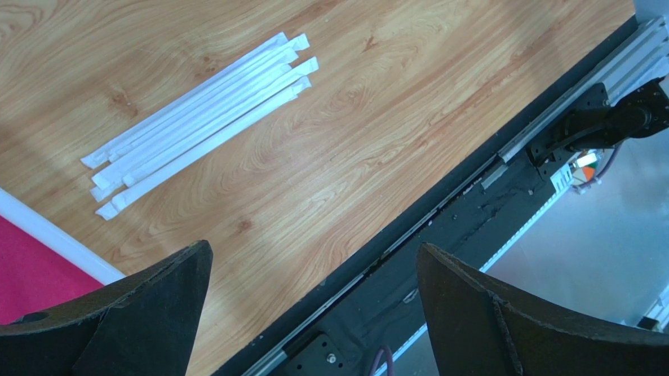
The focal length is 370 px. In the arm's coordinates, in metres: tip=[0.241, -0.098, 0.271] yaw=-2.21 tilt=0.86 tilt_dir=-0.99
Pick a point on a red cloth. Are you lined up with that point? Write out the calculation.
Red cloth: pixel (13, 278)
Going straight down, the gripper lands at: (223, 204)
Offset right in the image ≈ -0.160 m
Offset up in the image ≈ -0.043 m
Image right, in the arm's axes = (cos(yaw), sin(yaw)) = (cos(-2.21), sin(-2.21)) = (-0.597, -0.803)
Image up, in the arm's axes = (-sin(yaw), cos(yaw)) = (0.803, -0.597)
Move = offset right × image right + offset up × image up = -0.160 × (-0.597, -0.803) + (-0.043) × (0.803, -0.597) = (0.061, 0.154) m
Goal = tip + move = (0.241, -0.098) + (0.061, 0.154) = (0.302, 0.056) m
Distance to move = √(0.061² + 0.154²) = 0.166 m
Lined up (within 0.02 m)? 0.166 ≥ 0.02, so no
